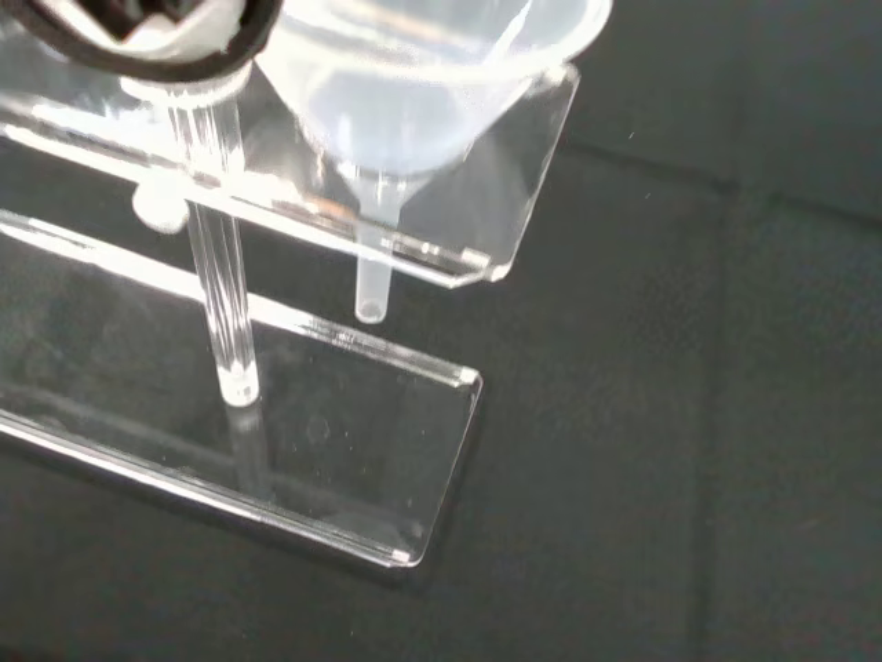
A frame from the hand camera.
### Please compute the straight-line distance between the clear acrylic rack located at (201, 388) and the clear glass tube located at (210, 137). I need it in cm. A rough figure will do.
about 19 centimeters

